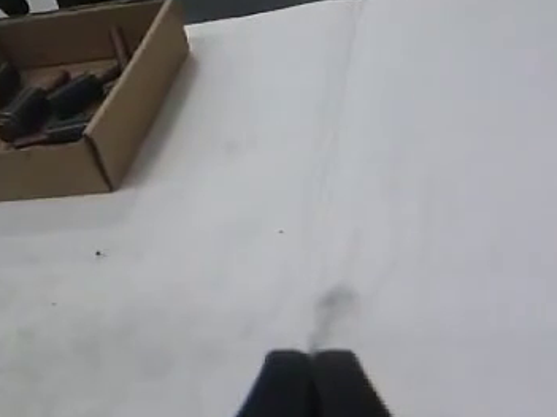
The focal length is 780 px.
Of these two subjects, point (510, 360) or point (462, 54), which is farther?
point (462, 54)

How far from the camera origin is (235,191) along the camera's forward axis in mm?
417

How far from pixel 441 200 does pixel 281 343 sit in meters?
0.11

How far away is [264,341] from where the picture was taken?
0.33m

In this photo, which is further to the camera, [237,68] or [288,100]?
[237,68]

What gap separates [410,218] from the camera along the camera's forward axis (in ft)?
1.21

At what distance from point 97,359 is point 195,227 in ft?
0.28

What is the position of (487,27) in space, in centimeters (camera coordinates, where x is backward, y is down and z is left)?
(-47.4, -11.2, -13.0)

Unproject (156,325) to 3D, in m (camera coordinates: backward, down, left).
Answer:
(-0.357, 0.053, 0.055)

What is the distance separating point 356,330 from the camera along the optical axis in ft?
1.07

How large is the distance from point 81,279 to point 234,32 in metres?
0.23

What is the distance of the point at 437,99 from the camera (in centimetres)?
43.3

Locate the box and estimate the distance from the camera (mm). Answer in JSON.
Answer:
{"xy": [27, 100], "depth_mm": 514}

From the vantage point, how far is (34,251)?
0.42 metres

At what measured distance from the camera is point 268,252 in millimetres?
375

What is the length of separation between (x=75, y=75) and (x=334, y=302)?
1.030 ft

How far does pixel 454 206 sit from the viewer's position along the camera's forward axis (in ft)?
1.20
